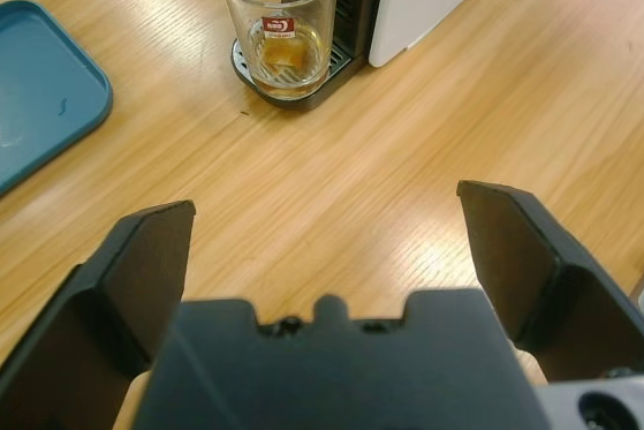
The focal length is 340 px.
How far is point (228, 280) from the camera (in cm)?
25.1
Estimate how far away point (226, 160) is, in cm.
28.0
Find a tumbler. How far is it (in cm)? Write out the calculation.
Position in the image: (280, 14)
Opposite edges: (230, 14), (334, 14)
Size in pixels = 334 - 230 = 104 px
Actual size: about 6.5 cm
Distance = focal length * actual size / size in pixels = 340 * 6.5 / 104 = 21.2 cm
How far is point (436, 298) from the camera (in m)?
0.06
